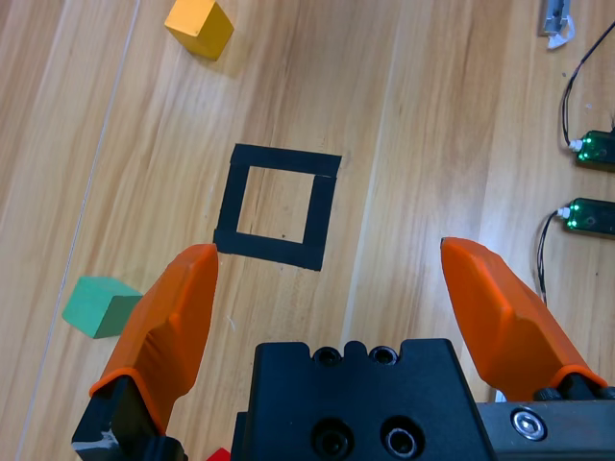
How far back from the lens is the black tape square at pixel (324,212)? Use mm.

325mm

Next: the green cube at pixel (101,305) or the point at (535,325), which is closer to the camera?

the point at (535,325)

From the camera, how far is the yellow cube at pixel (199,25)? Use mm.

338mm

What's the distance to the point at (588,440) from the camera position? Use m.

0.065m

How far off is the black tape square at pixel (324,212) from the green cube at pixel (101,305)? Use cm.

20.3cm

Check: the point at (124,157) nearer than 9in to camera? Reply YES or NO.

NO

